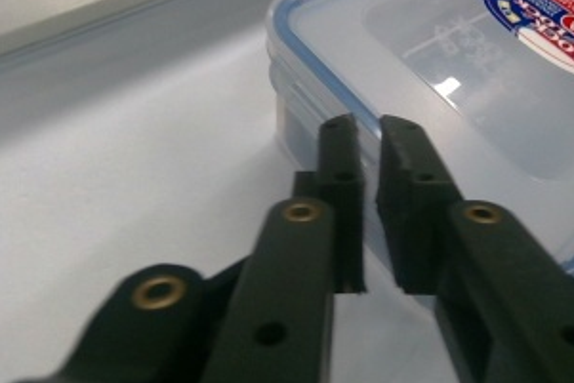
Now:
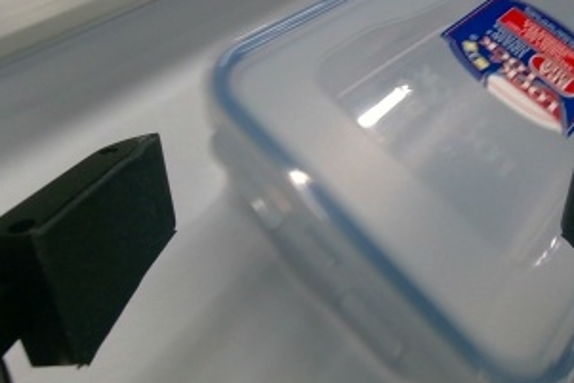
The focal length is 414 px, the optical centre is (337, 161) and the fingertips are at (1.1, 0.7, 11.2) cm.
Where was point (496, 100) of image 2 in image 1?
[526, 47]
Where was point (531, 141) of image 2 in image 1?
[557, 83]
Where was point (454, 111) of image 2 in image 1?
[486, 54]
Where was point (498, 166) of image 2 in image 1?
[525, 100]
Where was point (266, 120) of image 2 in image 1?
[318, 51]
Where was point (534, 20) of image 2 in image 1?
out of view
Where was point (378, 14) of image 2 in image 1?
out of view
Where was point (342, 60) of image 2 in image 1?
[387, 9]
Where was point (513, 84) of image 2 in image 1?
[543, 37]
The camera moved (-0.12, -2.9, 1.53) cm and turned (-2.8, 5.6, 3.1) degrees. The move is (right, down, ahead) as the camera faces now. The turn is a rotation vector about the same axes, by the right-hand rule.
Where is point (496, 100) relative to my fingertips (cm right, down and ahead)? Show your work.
Same point in image 1: (526, 47)
Lens distortion: small
Corrected for the turn = (526, 47) rotated by (2.8, -5.6, -3.1) degrees = (475, 21)
Parallax in y = 21 - 100 = -79 px
Pixels from centre = 21 - 161 = -140 px
Depth = (focal length * move down - pixels from centre * move ahead) / parallax = (414 * (-2.9) - (-140) * 1.53) / (-79) = (-1200.6 - (-214.2)) / (-79) = -986.4 / (-79) = 12.5 cm
Right of the camera = (x - centre x) * depth / focal length = (496 - 337) * 12.5 / 414 = 4.8 cm
Down from the camera = (y - centre y) * depth / focal length = (100 - 161) * 12.5 / 414 = -1.8 cm
From the fingertips = (right, down, depth) - fingertips = (4.8, -1.8, 12.5) - (1.1, 0.7, 11.2) = (3.7, -2.5, 1.3) cm
Between the fingers? no
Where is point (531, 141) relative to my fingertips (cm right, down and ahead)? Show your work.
Same point in image 1: (557, 83)
Lens distortion: small
Corrected for the turn = (557, 83) rotated by (2.8, -5.6, -3.1) degrees = (505, 55)
Parallax in y = 55 - 141 = -86 px
Pixels from centre = 55 - 161 = -106 px
Depth = (focal length * move down - pixels from centre * move ahead) / parallax = (414 * (-2.9) - (-106) * 1.53) / (-86) = (-1200.6 - (-162.18)) / (-86) = -1038.42 / (-86) = 12.1 cm
Right of the camera = (x - centre x) * depth / focal length = (531 - 337) * 12.1 / 414 = 5.7 cm
Down from the camera = (y - centre y) * depth / focal length = (141 - 161) * 12.1 / 414 = -0.6 cm
From the fingertips = (right, down, depth) - fingertips = (5.7, -0.6, 12.1) - (1.1, 0.7, 11.2) = (4.6, -1.3, 0.9) cm
Between the fingers? maybe
